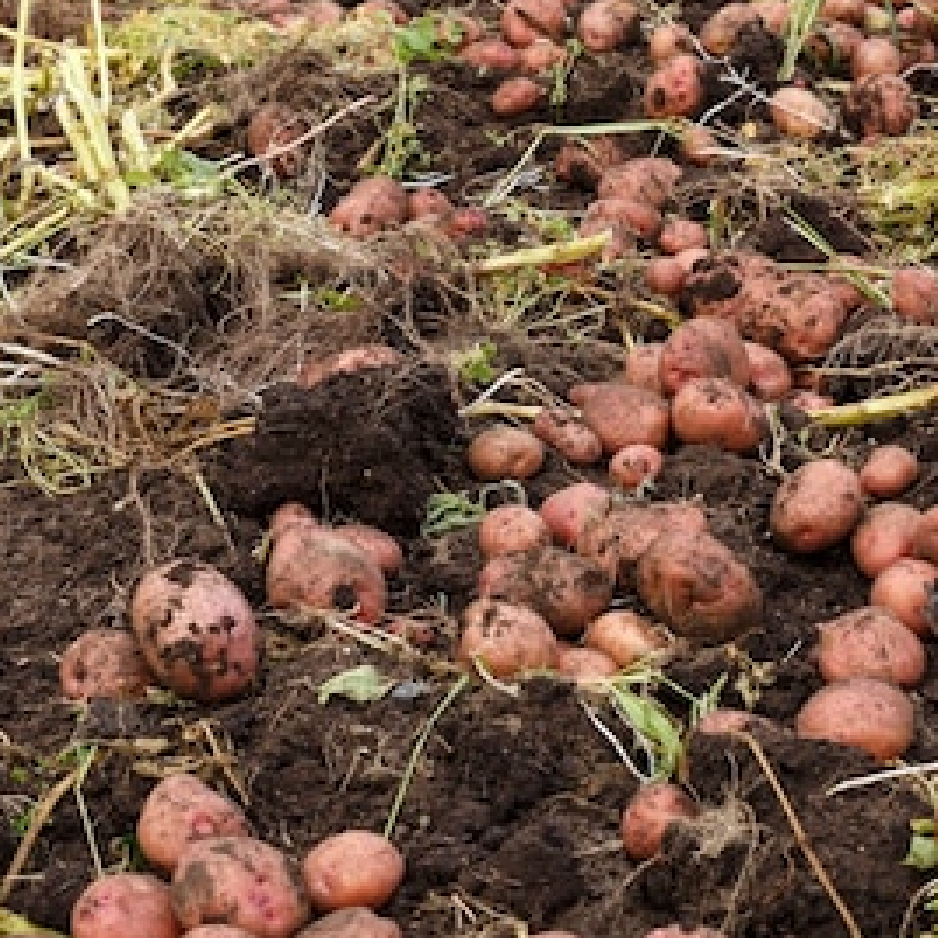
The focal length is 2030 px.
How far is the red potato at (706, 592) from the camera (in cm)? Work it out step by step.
Edges: (635, 587), (760, 588)
True size ~ 14.5 cm
Apparent size = sqrt((760 - 635)**2 + (588 - 587)**2) = 125 px
Depth = focal length * true size / apparent size = 2030 * 14.5 / 125 = 235.5 cm
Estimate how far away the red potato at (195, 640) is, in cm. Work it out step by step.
Edges: (196, 560), (196, 702)
True size ~ 15.5 cm
Apparent size = 702 - 560 = 142 px
Depth = focal length * true size / apparent size = 2030 * 15.5 / 142 = 221.6 cm
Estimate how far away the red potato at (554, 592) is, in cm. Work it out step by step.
Edges: (490, 559), (599, 615)
True size ~ 14.3 cm
Apparent size = sqrt((599 - 490)**2 + (615 - 559)**2) = 123 px
Depth = focal length * true size / apparent size = 2030 * 14.3 / 123 = 236.0 cm
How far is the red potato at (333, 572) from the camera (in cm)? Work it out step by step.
Edges: (264, 580), (387, 580)
True size ~ 14.2 cm
Apparent size = 387 - 264 = 123 px
Depth = focal length * true size / apparent size = 2030 * 14.2 / 123 = 234.4 cm
